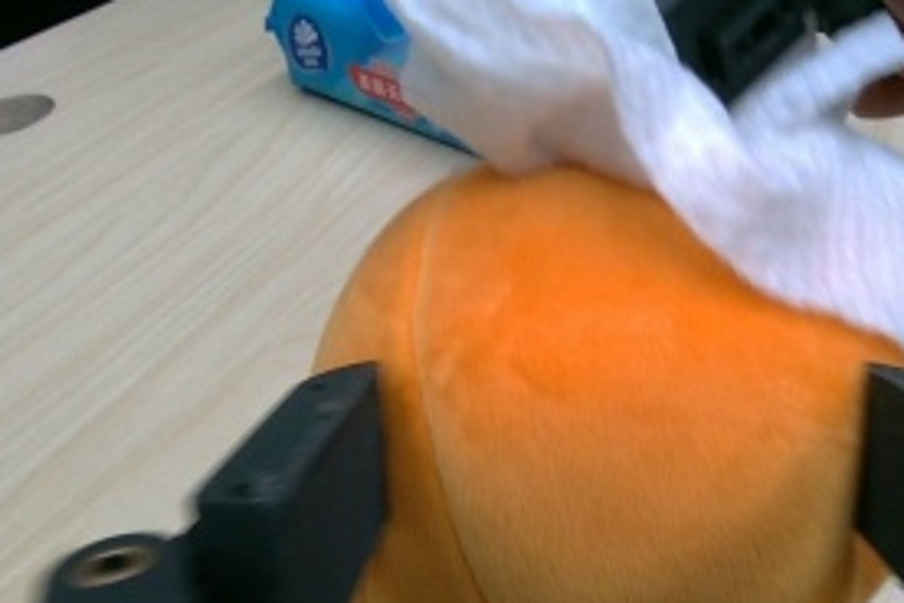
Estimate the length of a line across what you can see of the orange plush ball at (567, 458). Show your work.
Real size ~ 5.9 cm
Opposite edges: (388, 458), (856, 458)
Apparent size = 856 - 388 = 468 px
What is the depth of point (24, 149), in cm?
35.6
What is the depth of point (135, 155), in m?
0.348
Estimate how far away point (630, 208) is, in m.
0.116
